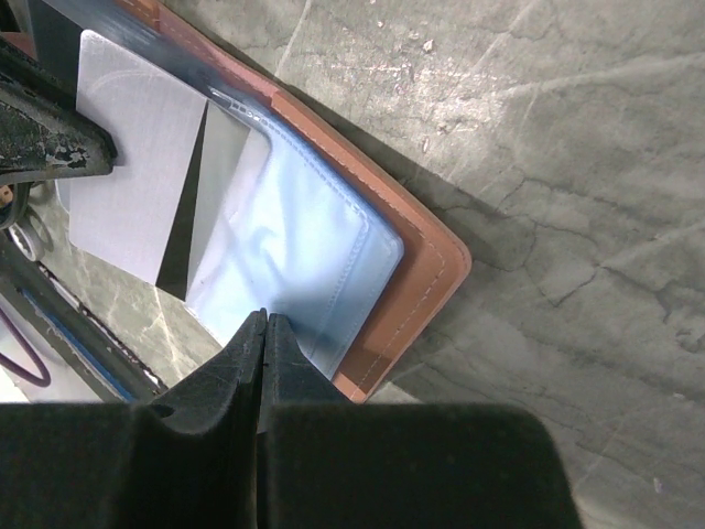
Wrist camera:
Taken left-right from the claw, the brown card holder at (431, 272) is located 0.037 m to the right.
